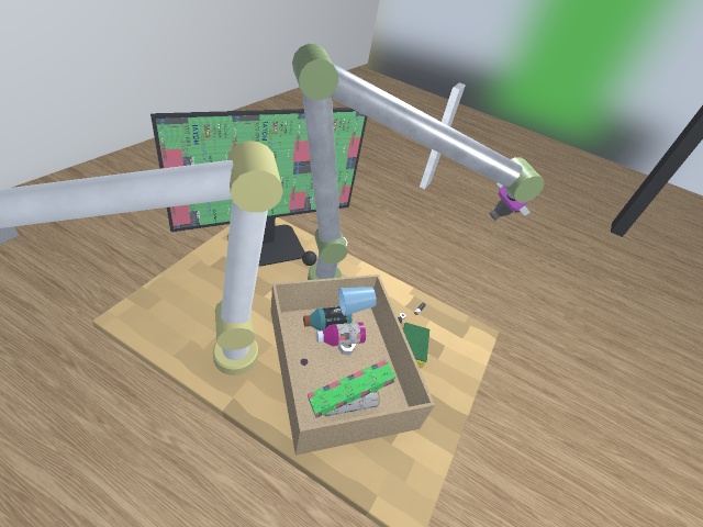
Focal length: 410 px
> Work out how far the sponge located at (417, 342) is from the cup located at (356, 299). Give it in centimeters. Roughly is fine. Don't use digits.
twenty-one centimetres
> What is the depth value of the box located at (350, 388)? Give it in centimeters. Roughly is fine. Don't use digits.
ninety-two centimetres
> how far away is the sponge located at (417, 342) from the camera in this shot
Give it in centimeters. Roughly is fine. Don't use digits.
one hundred thirteen centimetres
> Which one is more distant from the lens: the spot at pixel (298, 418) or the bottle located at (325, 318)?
the bottle located at (325, 318)
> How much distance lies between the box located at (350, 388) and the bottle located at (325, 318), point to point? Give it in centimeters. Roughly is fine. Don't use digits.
twenty-four centimetres
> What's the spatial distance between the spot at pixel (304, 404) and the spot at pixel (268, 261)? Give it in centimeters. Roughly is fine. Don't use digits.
forty-eight centimetres
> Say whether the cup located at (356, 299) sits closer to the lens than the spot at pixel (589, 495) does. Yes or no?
yes
